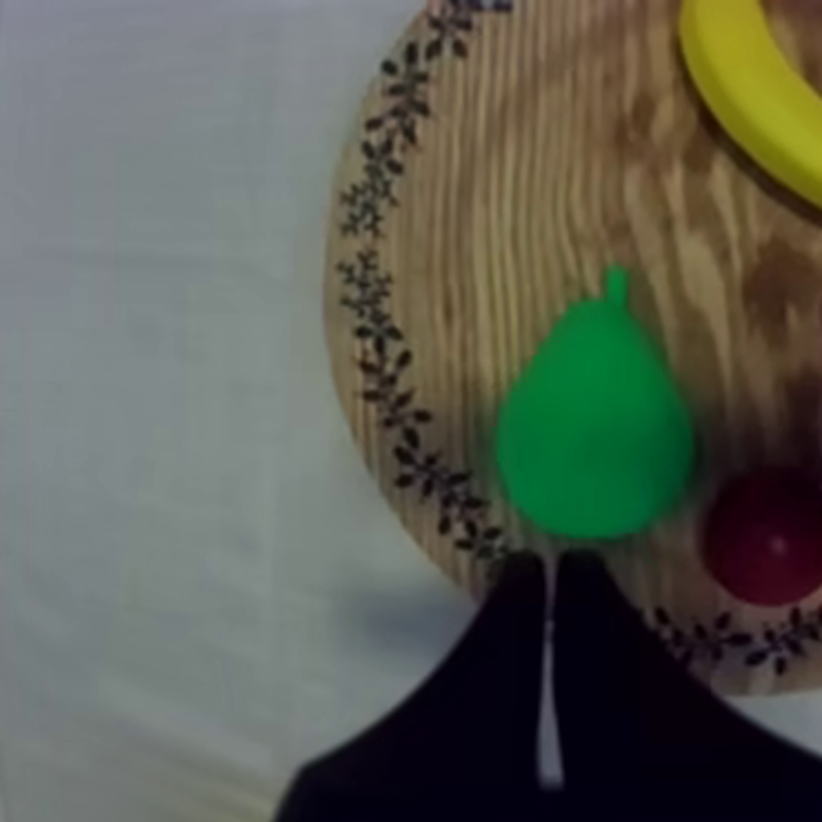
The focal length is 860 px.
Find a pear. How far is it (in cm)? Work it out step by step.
Location: (594, 427)
Opposite edges: (544, 342), (636, 532)
Apparent span = √((636 − 544)² + (532 − 342)²) = 211 px
Actual span ≈ 7.2 cm
Depth = focal length × actual span / apparent span = 860 × 7.2 / 211 = 29.3 cm
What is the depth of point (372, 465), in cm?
34.8
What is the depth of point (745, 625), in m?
0.331
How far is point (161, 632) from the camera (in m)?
0.402
